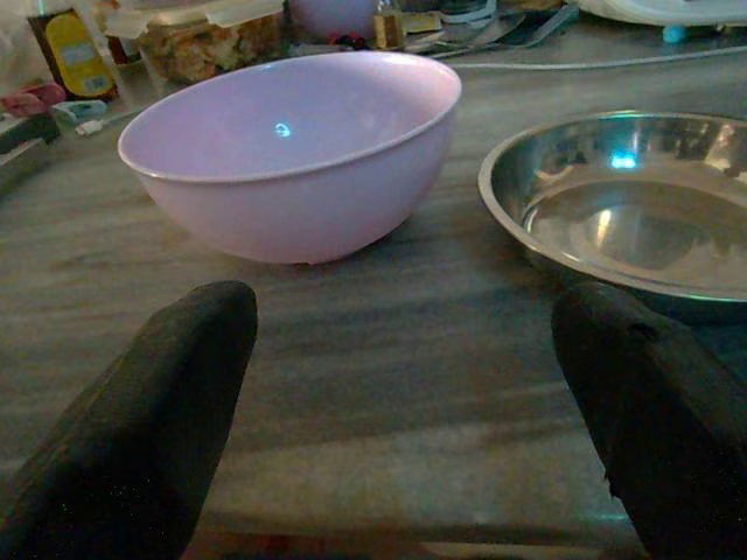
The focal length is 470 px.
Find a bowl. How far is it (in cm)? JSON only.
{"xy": [292, 151], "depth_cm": 25.7}
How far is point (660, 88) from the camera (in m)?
0.322
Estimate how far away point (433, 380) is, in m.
0.160
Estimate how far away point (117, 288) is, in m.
0.225
